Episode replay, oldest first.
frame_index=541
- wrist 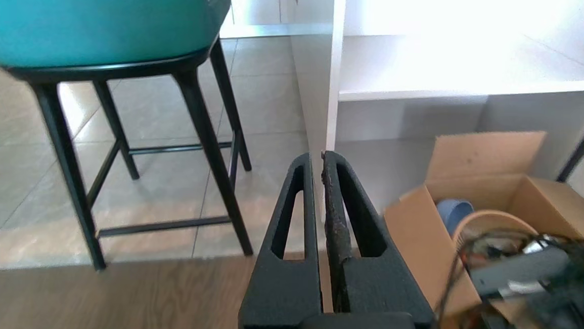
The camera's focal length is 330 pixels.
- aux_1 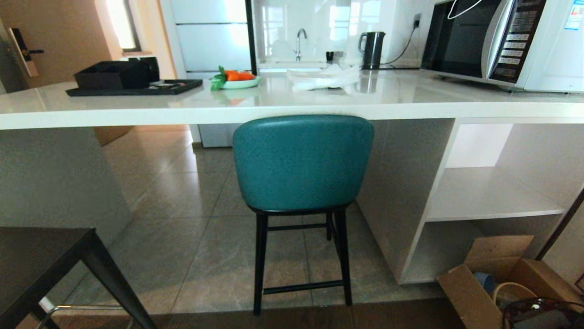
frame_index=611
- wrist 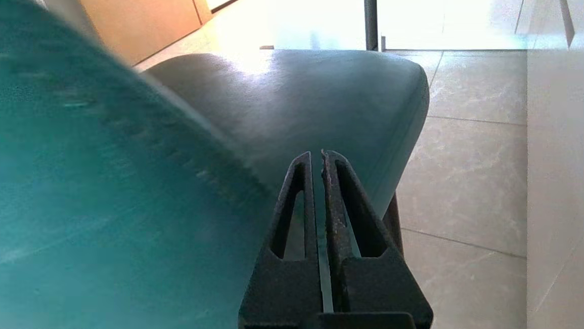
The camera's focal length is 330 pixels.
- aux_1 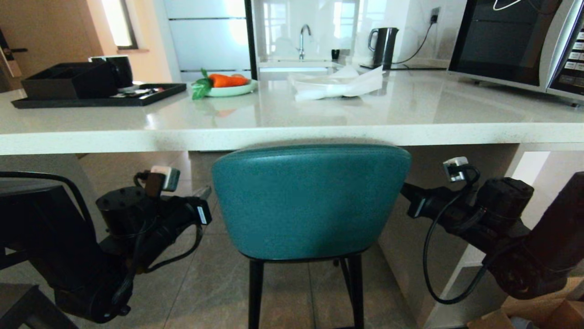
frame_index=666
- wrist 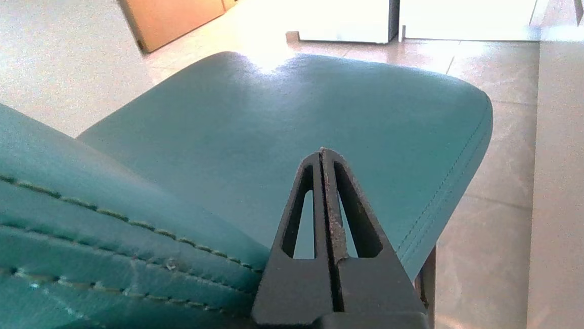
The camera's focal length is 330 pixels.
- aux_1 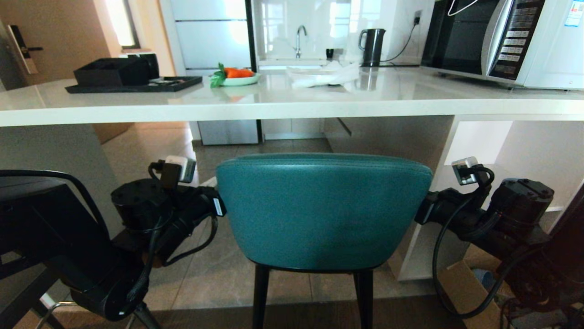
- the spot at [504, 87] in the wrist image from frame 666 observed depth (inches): 55.7
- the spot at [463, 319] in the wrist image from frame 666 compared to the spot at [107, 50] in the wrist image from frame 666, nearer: spot at [463, 319] in the wrist image from frame 666
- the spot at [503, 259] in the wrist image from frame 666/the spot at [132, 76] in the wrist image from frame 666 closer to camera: spot at [503, 259] in the wrist image from frame 666
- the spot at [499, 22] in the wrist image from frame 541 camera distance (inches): 32.4
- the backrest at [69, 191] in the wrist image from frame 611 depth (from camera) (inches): 4.8
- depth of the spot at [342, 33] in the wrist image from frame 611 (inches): 68.2
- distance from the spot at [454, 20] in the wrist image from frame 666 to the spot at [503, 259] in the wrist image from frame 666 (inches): 56.0
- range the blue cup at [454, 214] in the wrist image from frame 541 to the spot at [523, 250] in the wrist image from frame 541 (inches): 5.6
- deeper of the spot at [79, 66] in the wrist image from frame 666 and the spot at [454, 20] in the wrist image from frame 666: spot at [454, 20] in the wrist image from frame 666
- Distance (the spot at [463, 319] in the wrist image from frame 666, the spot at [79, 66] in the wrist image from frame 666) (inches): 53.7
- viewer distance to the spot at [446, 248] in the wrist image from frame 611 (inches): 31.8
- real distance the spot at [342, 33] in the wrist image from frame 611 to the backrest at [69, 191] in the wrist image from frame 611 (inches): 70.6
